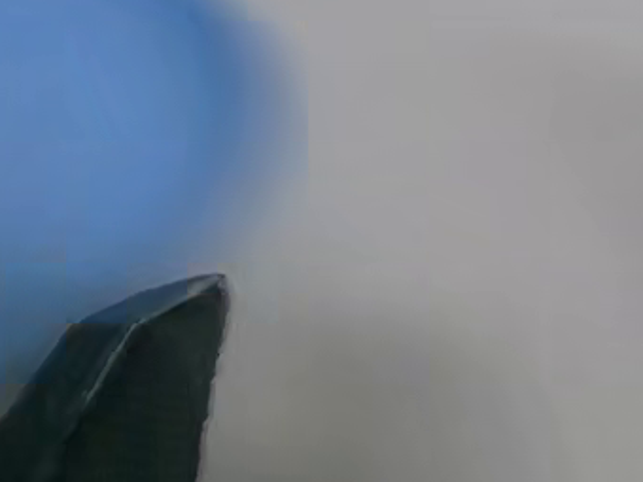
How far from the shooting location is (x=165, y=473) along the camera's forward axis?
80 mm

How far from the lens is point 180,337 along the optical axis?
87 mm

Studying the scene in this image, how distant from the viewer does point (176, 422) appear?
84 millimetres

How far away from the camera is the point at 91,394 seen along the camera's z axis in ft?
0.225

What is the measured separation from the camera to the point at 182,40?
9.90 inches
